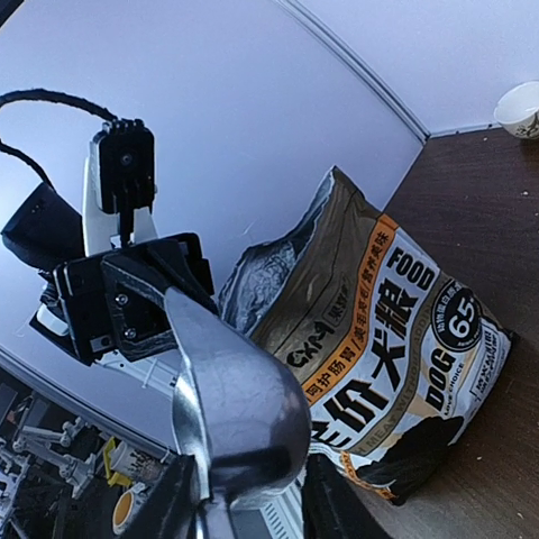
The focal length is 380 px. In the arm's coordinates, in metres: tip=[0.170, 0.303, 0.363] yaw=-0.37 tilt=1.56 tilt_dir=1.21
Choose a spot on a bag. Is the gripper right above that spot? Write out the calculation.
Bag: pixel (394, 353)
Where the gripper would land: (251, 471)
Offset right in the image ~ 0.009 m
Offset up in the image ~ 0.161 m
Image right, in the arm's axes = (cos(yaw), sin(yaw)) = (cos(-0.37), sin(-0.37)) = (0.932, -0.362)
Image up, in the arm's axes = (-sin(yaw), cos(yaw)) = (0.362, 0.932)
Move = offset right * image right + offset up * image up = 0.009 * (0.932, -0.362) + 0.161 * (0.362, 0.932) = (0.067, 0.147) m
New position = tip + move = (0.170, 0.303) + (0.067, 0.147) = (0.237, 0.450) m
Length of the move = sqrt(0.067**2 + 0.147**2) = 0.162 m
Lined up (within 0.02 m)? 0.162 >= 0.02, so no
